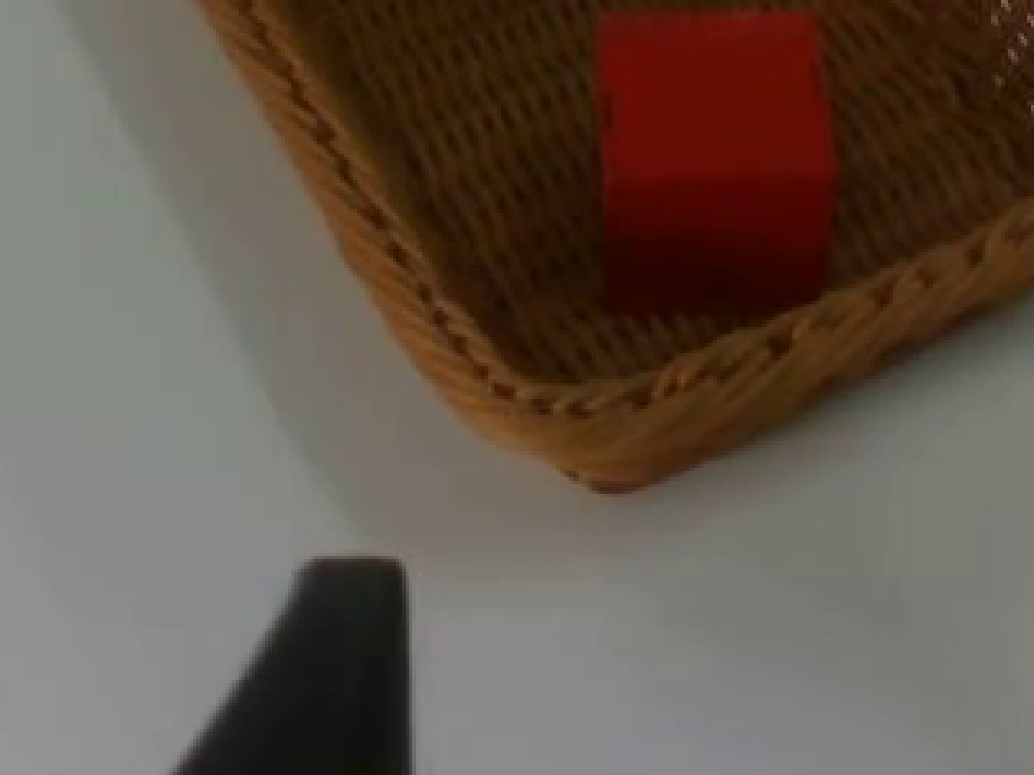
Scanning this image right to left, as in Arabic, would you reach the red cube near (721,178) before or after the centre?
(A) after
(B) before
B
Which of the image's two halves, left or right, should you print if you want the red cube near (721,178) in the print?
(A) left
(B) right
B
